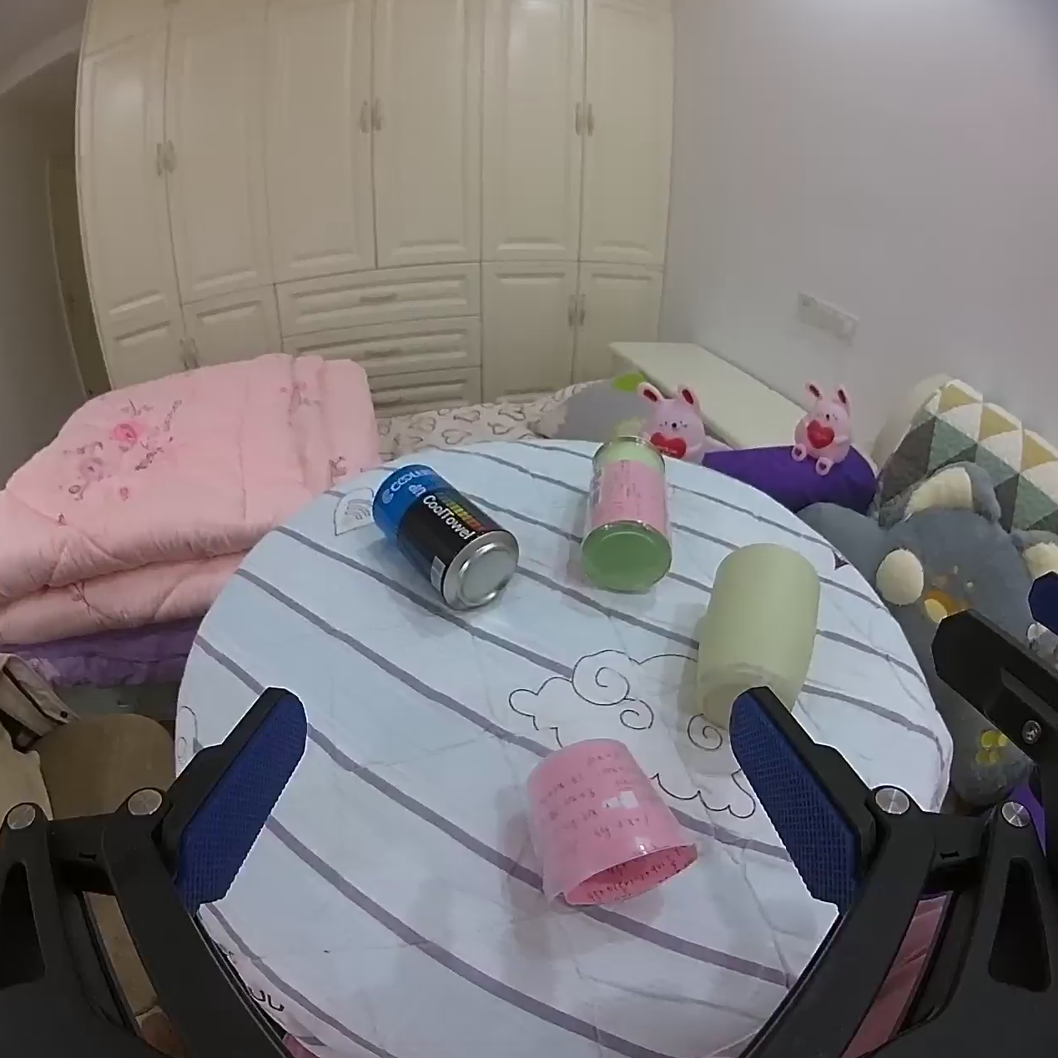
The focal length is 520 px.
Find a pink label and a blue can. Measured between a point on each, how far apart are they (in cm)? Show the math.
Pink label: pixel (625, 490), depth: about 37.9 cm
Blue can: pixel (440, 531), depth: about 34.7 cm
Gap across the image: about 13.7 cm
Depth gap = 37.9 - 34.7 = 3.2 cm
Total distance = sqrt(gap across the image^2 + depth gap^2) = sqrt(13.7^2 + 3.2^2) = 14.1 cm
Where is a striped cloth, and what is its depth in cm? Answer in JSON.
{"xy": [389, 919], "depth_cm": 19.1}
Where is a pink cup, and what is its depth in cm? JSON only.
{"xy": [607, 836], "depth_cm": 18.2}
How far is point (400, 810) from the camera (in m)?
0.242
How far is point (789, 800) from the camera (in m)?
0.078
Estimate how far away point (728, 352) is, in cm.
164.6
